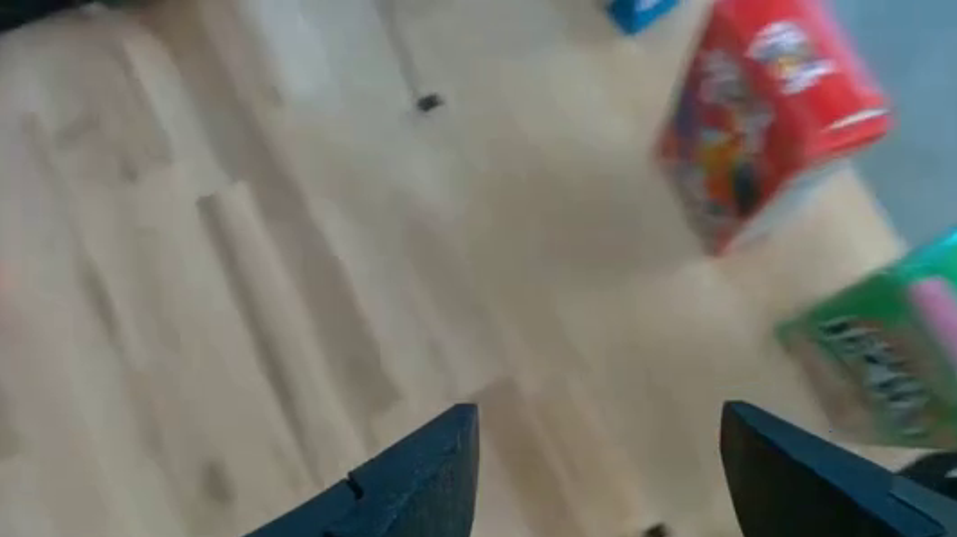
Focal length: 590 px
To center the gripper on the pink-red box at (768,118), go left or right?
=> right
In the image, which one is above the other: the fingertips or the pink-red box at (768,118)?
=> the pink-red box at (768,118)
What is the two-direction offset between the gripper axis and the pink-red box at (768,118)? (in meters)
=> right by 0.072, then up by 0.052
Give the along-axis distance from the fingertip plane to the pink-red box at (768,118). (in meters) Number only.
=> 0.141
